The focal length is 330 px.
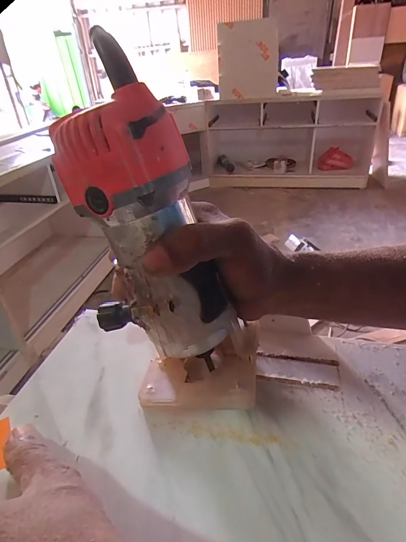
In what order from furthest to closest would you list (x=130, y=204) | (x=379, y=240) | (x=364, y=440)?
(x=379, y=240)
(x=364, y=440)
(x=130, y=204)

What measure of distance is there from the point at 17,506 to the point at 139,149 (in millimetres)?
191

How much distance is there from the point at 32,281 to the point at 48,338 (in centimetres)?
49.7

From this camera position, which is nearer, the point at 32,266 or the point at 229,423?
the point at 229,423

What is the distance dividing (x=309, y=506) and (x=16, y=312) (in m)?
1.875

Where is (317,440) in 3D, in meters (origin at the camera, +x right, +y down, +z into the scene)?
(0.079, 0.117, 0.228)

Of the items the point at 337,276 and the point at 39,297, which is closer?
the point at 337,276

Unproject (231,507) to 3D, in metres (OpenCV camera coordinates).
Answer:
(0.017, 0.142, 0.198)

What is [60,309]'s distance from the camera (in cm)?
162.5

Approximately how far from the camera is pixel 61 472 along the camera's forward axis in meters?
0.190

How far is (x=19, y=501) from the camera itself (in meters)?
0.164

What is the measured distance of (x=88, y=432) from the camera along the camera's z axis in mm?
242

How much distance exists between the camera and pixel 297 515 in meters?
0.193

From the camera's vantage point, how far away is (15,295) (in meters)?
1.781

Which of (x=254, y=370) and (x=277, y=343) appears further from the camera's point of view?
(x=277, y=343)

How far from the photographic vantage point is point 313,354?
11.55 inches

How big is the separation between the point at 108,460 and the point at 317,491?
0.137m

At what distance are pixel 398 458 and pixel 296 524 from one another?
0.082 metres

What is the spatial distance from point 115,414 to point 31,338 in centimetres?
145.6

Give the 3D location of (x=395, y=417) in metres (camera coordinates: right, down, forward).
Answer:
(0.140, 0.107, 0.239)

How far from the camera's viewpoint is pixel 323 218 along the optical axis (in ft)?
8.401

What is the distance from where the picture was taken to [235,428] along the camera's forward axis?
0.239 metres

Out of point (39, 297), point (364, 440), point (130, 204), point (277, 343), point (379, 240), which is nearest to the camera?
point (130, 204)
